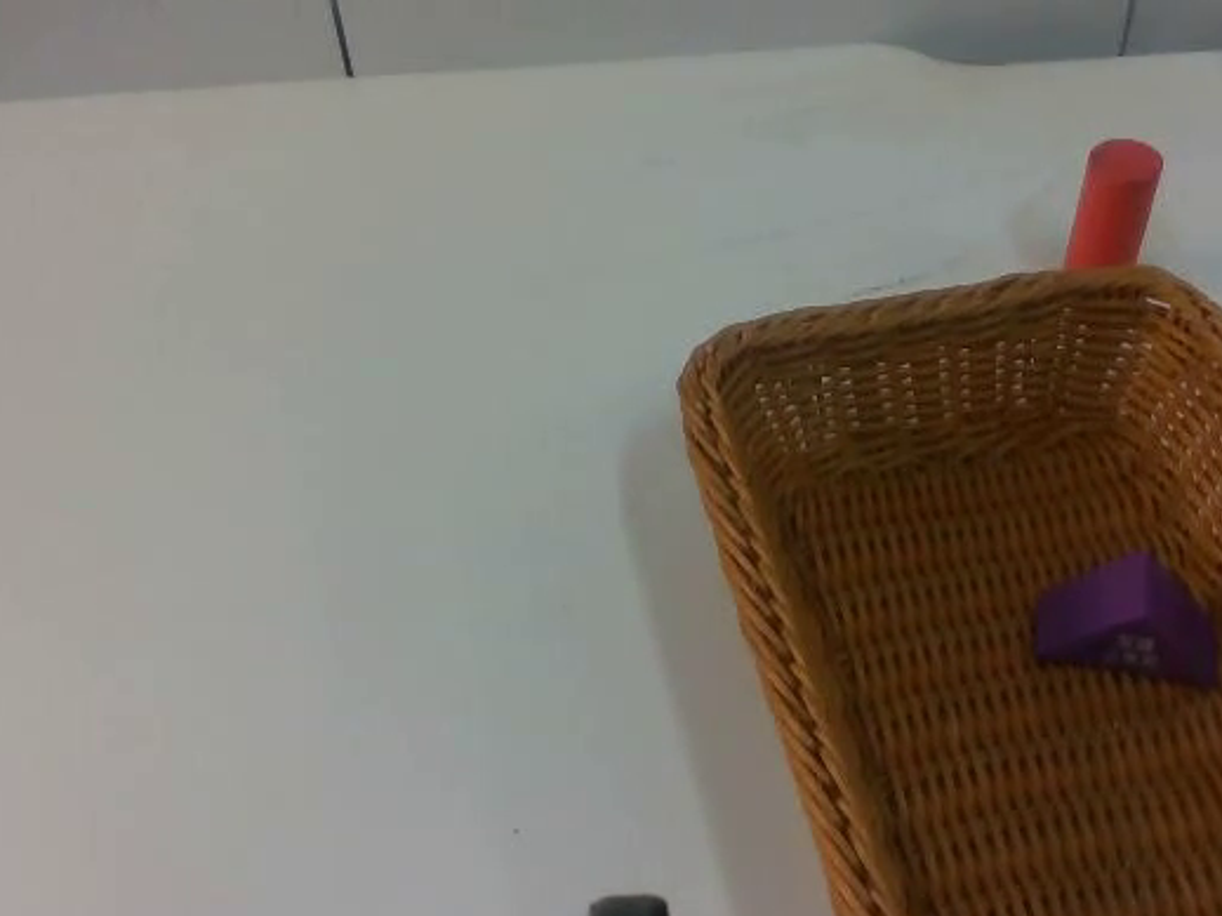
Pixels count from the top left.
How wide is the block at pixel x=1124, y=620, for grasping purposes, in cm? Return JSON.
Answer: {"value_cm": 4.1}
Estimate how far from the lens the block at pixel x=1124, y=620 is. [cm] Return JSON.
Answer: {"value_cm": 47.4}
At what distance from the camera does the basket at pixel x=733, y=509 appear, in cm? Return JSON.
Answer: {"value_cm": 47.1}
What is the real-world size of the block at pixel x=1124, y=620 at its longest, in cm? Return JSON.
Answer: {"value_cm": 5.8}
